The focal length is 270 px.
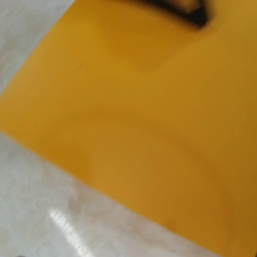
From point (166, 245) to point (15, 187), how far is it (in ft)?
0.63

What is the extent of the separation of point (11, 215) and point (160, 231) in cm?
17.7

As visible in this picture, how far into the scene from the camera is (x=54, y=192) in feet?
0.97

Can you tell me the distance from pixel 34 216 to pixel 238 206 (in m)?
0.21

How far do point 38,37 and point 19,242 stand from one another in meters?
0.31

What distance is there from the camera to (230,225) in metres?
0.21

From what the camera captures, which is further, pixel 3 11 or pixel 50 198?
pixel 3 11

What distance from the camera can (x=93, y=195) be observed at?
27.8cm

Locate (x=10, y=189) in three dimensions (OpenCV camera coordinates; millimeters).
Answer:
(-145, 74, 316)

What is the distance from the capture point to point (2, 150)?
1.132ft

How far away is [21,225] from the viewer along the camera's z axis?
0.953ft

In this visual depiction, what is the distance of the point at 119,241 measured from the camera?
0.822ft

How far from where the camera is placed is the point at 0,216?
304mm

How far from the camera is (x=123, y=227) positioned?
25.5cm

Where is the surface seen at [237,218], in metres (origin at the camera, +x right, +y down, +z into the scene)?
(0.091, 0.076, 0.214)

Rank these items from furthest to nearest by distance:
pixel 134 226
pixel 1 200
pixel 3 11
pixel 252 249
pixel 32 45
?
pixel 3 11 > pixel 32 45 > pixel 1 200 > pixel 134 226 > pixel 252 249

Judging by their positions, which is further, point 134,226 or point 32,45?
point 32,45

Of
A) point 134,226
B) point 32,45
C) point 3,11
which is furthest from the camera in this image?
point 3,11

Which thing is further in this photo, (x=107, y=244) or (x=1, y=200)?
(x=1, y=200)

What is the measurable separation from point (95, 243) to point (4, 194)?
0.452ft

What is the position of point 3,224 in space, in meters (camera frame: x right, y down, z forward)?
(-0.149, 0.113, 0.298)

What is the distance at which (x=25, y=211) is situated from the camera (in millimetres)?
296

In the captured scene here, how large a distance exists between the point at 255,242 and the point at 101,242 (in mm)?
143
